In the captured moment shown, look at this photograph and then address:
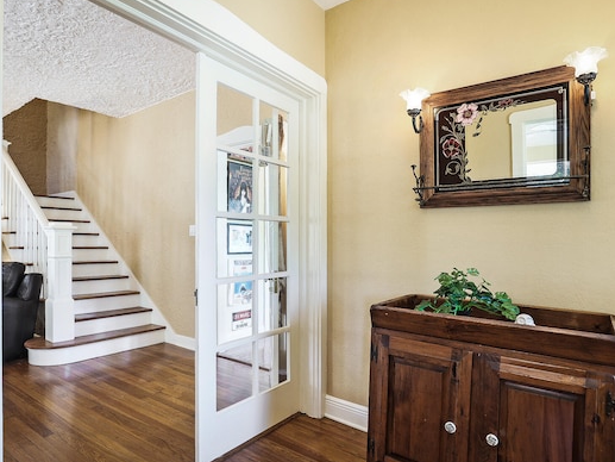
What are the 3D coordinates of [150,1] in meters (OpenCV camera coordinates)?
(-0.62, -0.90, 1.45)

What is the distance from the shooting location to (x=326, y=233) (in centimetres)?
238

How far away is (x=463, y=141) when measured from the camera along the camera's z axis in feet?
6.22

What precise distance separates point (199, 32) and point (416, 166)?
128 centimetres

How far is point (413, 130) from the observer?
2074 mm

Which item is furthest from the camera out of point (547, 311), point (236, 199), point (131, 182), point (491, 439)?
point (131, 182)

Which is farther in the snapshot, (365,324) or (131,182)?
(131,182)

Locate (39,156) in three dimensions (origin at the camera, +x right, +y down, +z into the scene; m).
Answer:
(-4.36, -1.21, 5.95)

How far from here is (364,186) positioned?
229cm

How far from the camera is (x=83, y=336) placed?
3.65 m

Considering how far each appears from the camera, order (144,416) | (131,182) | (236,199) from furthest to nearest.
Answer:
(131,182), (144,416), (236,199)

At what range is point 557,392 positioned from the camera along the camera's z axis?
1.22 meters

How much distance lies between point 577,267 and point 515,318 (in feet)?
1.45

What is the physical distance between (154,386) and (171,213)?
1.88 meters

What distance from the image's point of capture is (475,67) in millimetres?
1921

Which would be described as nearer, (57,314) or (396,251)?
(396,251)

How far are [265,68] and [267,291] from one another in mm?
1266

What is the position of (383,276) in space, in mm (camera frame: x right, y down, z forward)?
(458, 277, 2192)

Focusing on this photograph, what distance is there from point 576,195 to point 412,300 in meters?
0.87

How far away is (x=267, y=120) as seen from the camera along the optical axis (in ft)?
7.18

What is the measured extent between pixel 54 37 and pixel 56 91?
131cm

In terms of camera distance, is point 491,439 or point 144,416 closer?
point 491,439

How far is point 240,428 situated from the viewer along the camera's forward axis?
198 centimetres
